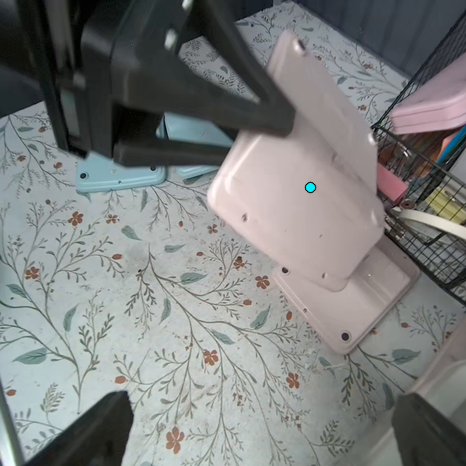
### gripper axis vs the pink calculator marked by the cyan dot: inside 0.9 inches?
No.

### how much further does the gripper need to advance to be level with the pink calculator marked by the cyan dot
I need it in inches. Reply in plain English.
Around 3.9 inches to go.

